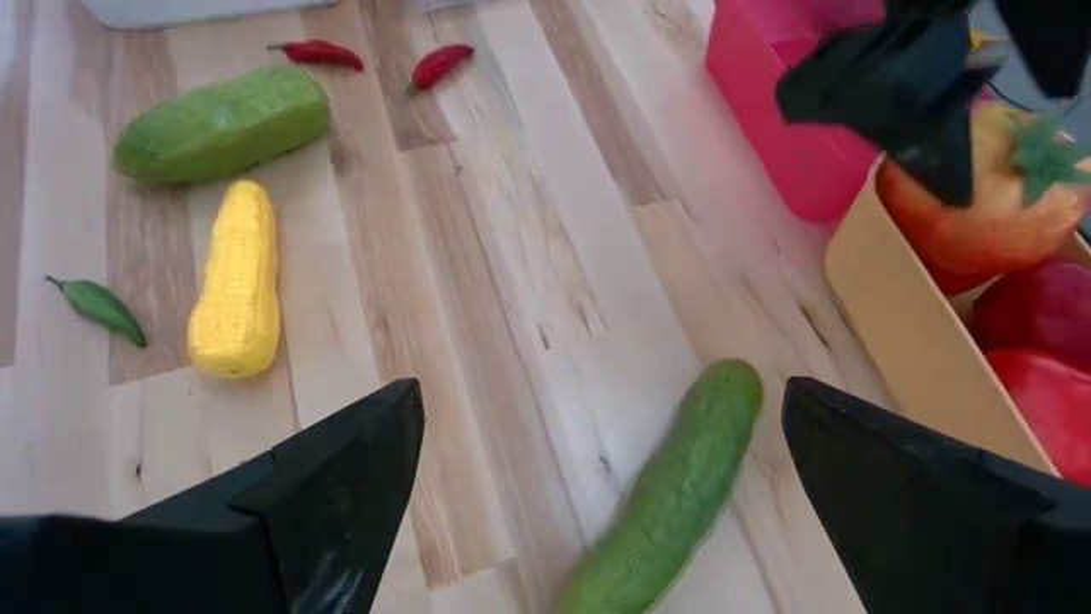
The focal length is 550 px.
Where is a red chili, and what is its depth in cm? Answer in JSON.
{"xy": [445, 58], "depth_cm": 39.5}
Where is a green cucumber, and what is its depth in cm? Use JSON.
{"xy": [623, 577], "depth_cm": 23.2}
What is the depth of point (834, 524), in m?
0.09
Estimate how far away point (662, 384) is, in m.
0.31
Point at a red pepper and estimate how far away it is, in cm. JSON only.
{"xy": [1047, 384], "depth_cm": 26.5}
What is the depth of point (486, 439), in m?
0.29
